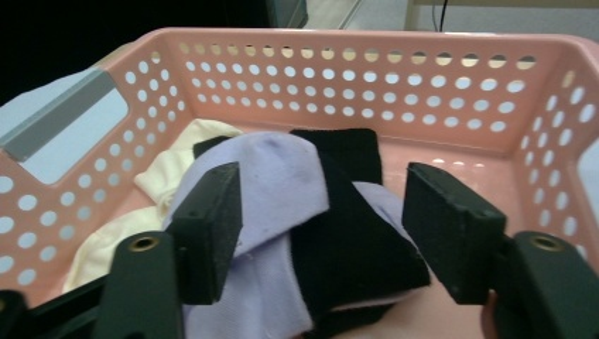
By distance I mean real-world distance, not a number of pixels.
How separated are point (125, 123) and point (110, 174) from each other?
0.126 ft

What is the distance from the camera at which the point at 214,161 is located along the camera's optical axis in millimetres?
171

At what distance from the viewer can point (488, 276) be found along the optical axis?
0.072 meters

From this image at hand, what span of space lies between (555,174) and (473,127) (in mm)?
64

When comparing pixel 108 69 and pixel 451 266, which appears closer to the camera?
pixel 451 266

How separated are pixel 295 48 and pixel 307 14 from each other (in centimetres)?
196.7

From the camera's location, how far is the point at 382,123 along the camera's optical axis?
0.771 ft

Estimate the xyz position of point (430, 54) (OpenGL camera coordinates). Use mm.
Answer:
(83, 73, -192)

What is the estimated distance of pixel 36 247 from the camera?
17.6cm

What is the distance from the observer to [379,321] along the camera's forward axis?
156 mm

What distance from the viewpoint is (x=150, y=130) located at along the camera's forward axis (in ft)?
0.803

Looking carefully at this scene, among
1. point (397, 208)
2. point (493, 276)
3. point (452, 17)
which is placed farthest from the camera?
point (452, 17)

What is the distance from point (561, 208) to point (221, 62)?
0.239 meters

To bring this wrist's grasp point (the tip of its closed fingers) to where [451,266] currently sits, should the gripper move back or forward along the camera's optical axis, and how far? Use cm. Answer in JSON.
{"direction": "back", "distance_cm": 3.5}

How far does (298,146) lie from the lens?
0.162 metres

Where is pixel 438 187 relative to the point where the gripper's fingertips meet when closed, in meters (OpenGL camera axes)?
(0.030, 0.003, 0.027)

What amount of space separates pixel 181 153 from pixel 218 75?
0.072m

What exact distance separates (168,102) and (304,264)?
19.4cm

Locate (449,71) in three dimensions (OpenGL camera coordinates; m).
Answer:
(0.097, 0.063, -0.195)

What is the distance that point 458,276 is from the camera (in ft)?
0.245

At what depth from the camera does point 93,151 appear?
0.205 metres

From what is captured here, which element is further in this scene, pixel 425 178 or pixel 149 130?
pixel 149 130

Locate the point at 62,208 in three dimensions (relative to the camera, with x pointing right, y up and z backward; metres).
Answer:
(-0.146, -0.024, -0.188)

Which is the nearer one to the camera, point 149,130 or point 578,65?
point 578,65

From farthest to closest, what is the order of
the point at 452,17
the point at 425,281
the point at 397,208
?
1. the point at 452,17
2. the point at 397,208
3. the point at 425,281

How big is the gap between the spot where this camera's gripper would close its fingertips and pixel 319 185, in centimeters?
4.0

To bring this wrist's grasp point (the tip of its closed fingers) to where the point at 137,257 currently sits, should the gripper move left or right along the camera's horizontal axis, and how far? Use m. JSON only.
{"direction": "left", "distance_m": 0.042}
